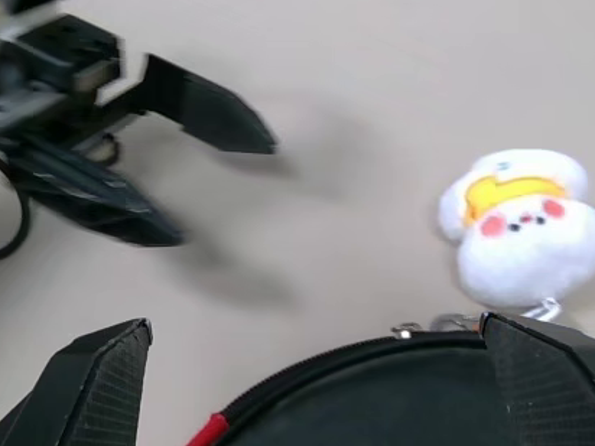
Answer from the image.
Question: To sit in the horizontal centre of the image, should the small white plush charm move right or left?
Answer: left

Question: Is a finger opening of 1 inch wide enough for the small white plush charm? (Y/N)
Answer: N

